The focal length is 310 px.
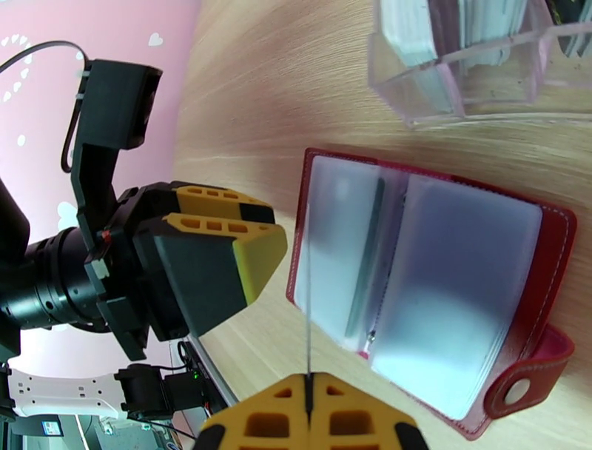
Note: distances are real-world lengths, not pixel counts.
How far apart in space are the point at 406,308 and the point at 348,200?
62mm

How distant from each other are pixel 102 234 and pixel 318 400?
12.2cm

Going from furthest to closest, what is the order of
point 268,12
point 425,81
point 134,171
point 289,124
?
point 134,171
point 268,12
point 289,124
point 425,81

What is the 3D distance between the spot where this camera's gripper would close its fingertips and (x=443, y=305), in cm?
6.3

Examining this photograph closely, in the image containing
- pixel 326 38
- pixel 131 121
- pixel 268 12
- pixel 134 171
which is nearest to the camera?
pixel 131 121

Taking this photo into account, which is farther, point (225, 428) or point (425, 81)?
point (425, 81)

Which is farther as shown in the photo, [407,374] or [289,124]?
[289,124]

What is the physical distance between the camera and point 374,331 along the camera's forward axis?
0.15 m

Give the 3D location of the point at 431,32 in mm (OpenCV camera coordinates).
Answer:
(33, -52, 63)

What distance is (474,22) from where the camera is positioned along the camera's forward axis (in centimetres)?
5.4

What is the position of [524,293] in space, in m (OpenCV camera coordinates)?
(0.078, 0.022, 0.088)

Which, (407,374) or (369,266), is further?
(369,266)

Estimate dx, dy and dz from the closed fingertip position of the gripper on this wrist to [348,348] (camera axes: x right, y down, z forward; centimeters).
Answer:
(2.0, 1.4, 6.9)

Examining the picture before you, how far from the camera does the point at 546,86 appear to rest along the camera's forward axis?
7.8 centimetres

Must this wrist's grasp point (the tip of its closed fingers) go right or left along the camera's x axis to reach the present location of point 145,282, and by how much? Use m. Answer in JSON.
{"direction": "left", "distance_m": 0.079}

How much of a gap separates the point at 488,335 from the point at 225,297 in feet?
0.38

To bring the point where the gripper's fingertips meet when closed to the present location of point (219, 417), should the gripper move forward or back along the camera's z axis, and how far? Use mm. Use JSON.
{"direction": "back", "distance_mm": 26}

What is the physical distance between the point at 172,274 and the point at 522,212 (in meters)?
0.14

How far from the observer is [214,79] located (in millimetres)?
370

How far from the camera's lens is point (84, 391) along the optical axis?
291 mm

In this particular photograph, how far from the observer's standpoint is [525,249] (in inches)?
3.46

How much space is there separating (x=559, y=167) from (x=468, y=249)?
0.162 ft

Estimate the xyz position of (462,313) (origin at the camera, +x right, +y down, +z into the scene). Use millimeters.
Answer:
(62, 32, 109)

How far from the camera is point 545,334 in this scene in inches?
3.15

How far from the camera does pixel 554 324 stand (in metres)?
0.08

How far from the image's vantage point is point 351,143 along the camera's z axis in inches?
6.64
